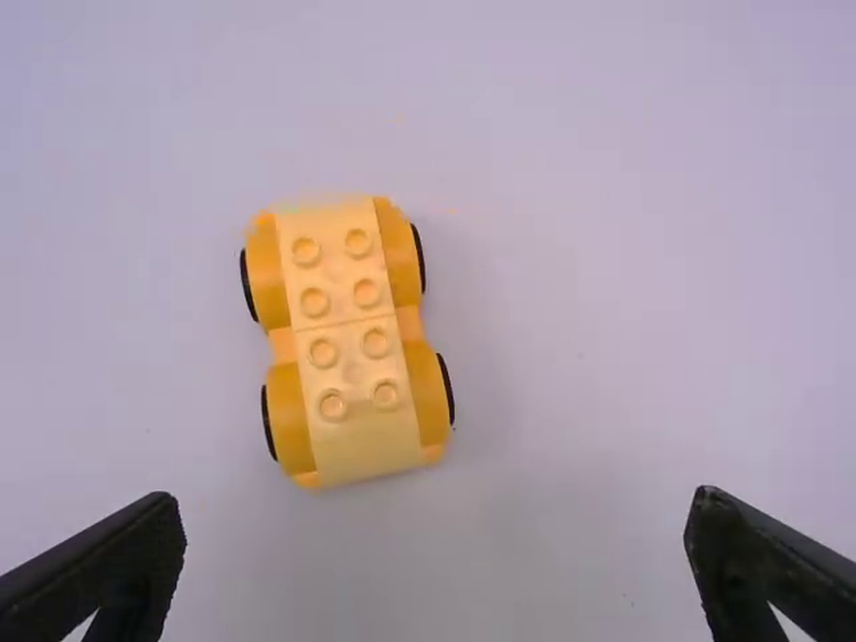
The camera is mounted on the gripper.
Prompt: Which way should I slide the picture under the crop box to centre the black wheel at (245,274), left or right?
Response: right

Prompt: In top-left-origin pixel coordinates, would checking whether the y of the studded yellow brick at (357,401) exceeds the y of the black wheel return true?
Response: yes

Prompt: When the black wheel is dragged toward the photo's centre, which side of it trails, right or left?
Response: left

